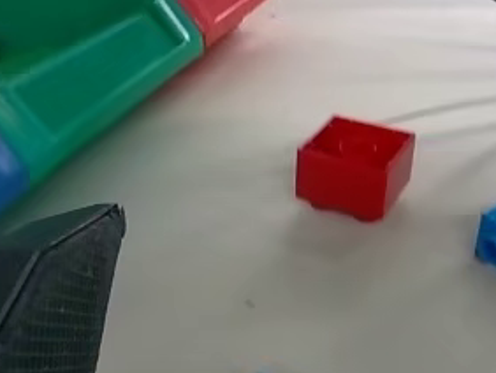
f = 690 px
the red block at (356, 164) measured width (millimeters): 40
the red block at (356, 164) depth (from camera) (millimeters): 228
